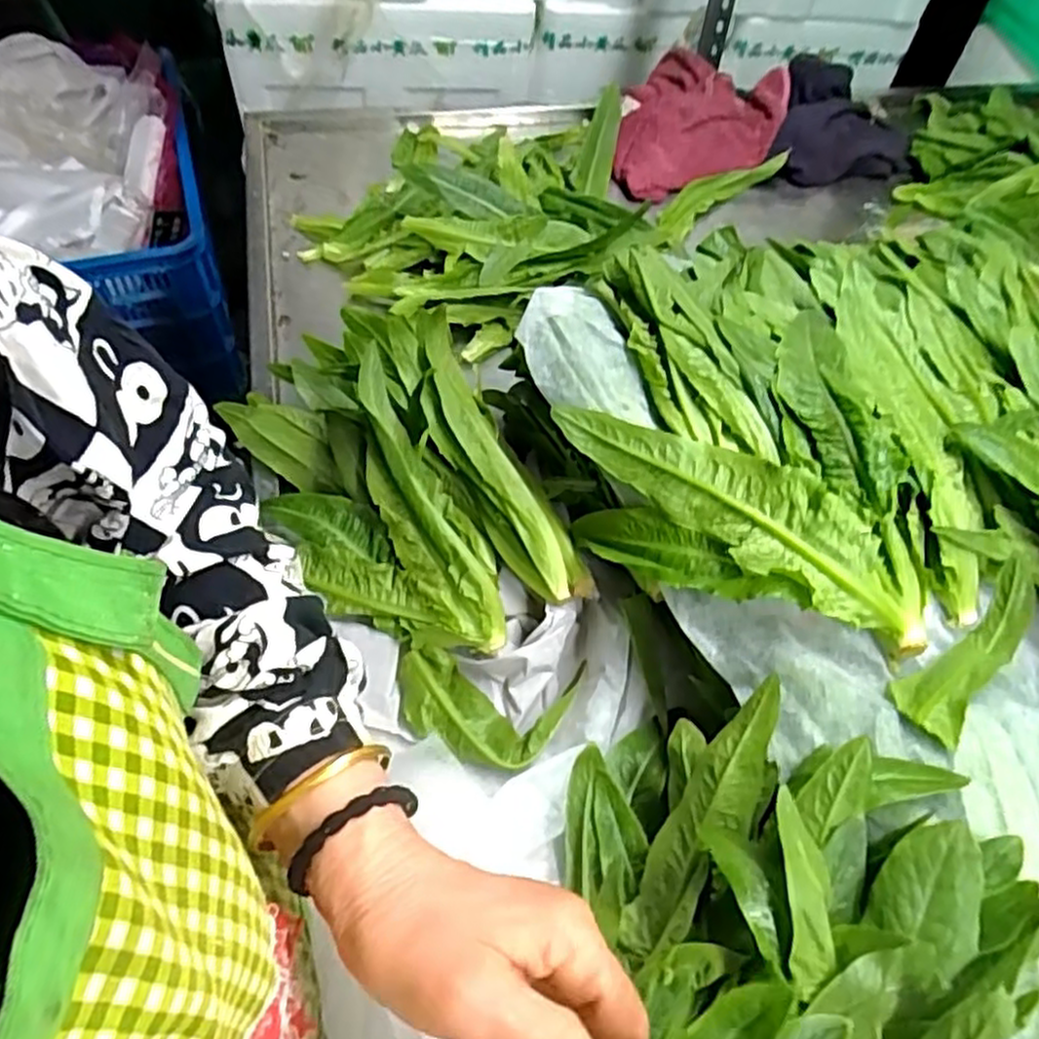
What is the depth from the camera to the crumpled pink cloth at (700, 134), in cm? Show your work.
Edge pixels: (620, 123), (782, 122)
Physical size across the line of sight ≈ 18.9 cm
Size in pixels = √((782 − 620)² + (123 − 122)²) = 162 px
Focal length ≈ 740 px
Depth = focal length × physical size ÷ size in pixels = 740 × 18.9 ÷ 162 = 86.3 cm
